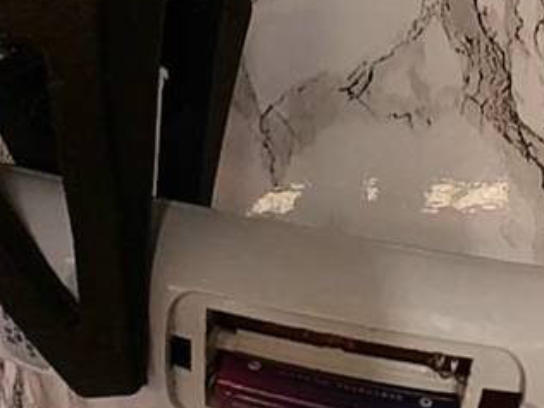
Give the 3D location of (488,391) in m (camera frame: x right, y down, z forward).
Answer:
(0.034, 0.031, 0.086)

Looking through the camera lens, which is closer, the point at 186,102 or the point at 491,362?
the point at 491,362

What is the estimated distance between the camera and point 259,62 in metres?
0.21

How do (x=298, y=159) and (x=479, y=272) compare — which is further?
(x=298, y=159)

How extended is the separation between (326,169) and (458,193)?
1.83 inches

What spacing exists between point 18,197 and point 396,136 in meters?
0.12

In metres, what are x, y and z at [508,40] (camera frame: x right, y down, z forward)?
(0.076, -0.053, 0.172)

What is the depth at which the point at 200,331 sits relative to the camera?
0.10m

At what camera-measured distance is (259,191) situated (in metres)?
0.21

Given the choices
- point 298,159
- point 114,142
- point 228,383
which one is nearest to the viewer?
point 114,142

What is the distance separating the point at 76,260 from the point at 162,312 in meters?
0.02

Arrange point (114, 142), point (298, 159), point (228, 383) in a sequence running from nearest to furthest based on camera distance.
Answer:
point (114, 142), point (228, 383), point (298, 159)

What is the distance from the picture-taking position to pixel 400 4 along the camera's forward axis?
0.618 feet

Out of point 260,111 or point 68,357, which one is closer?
point 68,357

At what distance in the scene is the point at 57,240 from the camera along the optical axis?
0.10 m

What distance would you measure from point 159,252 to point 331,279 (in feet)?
0.10

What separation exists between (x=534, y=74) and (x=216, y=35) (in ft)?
0.37

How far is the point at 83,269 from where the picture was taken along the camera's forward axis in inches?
3.56

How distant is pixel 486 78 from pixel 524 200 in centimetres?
4.2

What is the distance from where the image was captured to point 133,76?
0.08 meters

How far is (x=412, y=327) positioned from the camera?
0.09 m

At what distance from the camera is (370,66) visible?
193mm

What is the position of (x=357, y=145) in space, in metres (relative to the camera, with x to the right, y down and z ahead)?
(0.029, -0.020, 0.195)
